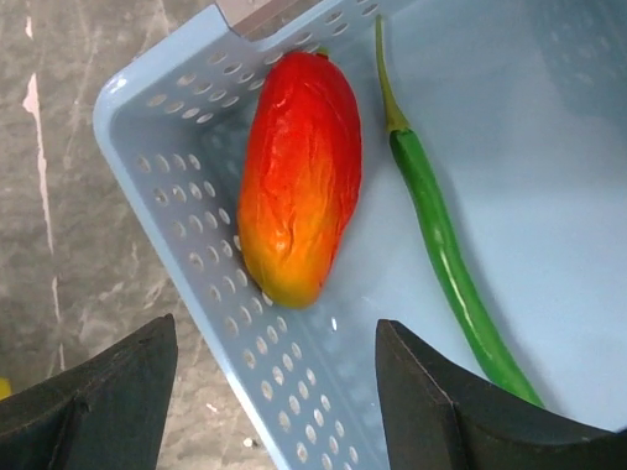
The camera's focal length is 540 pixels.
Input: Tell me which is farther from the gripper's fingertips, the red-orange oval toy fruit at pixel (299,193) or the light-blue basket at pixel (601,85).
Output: The light-blue basket
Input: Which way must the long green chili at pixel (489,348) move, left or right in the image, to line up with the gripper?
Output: Left
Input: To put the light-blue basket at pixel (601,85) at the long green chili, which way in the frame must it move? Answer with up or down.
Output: Down
